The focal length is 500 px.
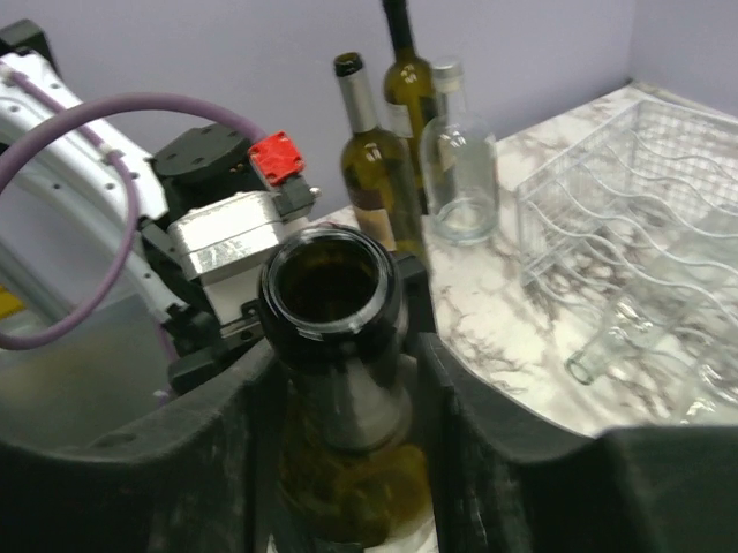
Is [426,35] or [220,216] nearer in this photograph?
[220,216]

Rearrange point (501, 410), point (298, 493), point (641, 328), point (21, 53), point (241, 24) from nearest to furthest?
point (501, 410) < point (298, 493) < point (21, 53) < point (641, 328) < point (241, 24)

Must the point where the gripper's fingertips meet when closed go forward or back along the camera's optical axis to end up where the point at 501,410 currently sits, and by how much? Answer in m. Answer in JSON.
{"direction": "back", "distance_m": 0.060}

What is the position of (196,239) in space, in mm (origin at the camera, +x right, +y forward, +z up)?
(-66, 193, 14)

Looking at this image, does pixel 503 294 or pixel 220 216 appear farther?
pixel 503 294

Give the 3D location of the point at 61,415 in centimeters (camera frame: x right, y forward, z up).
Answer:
(-38.6, 62.5, -17.4)

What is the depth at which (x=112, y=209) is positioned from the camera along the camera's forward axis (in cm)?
36.2

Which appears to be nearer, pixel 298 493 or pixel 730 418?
pixel 298 493

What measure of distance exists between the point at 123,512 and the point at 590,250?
24.77 inches

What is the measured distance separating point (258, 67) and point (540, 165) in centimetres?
42.9

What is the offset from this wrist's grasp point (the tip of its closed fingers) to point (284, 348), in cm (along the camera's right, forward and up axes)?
(-1.4, -4.3, 0.5)

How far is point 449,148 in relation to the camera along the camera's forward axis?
59.0 cm

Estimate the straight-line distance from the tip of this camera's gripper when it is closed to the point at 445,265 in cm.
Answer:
51.5

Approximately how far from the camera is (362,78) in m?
0.46

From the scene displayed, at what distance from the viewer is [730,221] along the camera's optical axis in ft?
1.94

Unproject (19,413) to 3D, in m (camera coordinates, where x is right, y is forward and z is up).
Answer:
(-0.454, 0.645, -0.177)

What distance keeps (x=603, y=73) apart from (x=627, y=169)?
29.4cm

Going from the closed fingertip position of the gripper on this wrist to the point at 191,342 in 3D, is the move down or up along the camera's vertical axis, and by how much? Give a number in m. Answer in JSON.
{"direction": "down", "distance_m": 0.043}

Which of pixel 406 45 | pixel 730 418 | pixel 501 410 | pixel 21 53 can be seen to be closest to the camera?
pixel 501 410

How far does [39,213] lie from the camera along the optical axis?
2.224ft

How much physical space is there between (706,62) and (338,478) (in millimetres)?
874

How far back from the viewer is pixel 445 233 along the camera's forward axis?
66.9 centimetres

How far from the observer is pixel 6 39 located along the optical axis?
386 millimetres

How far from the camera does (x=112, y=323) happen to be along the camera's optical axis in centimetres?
72.8

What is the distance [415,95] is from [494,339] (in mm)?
306

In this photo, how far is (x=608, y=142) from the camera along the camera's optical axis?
2.438 ft

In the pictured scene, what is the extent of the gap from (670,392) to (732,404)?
0.161ft
